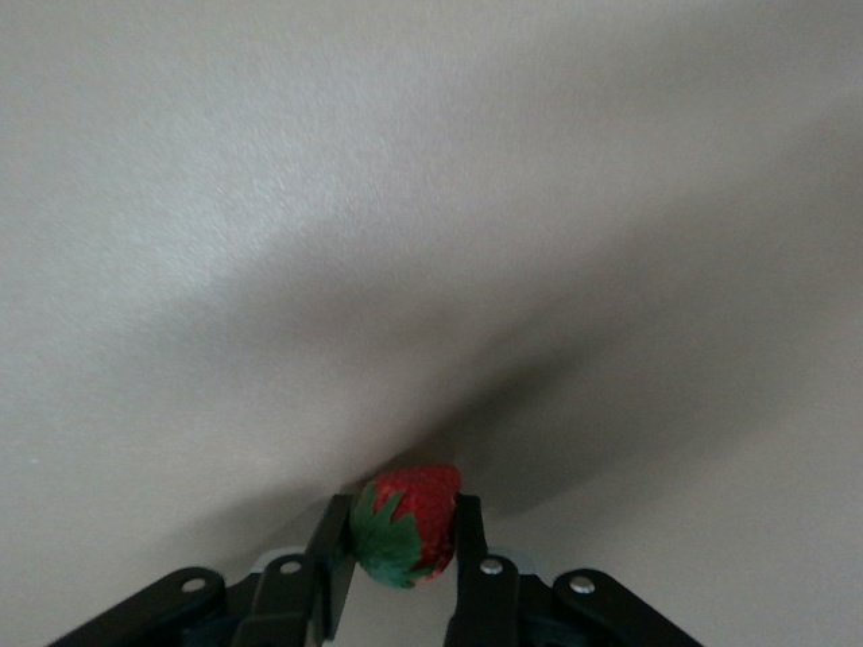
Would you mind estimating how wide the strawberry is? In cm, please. 2.8 cm
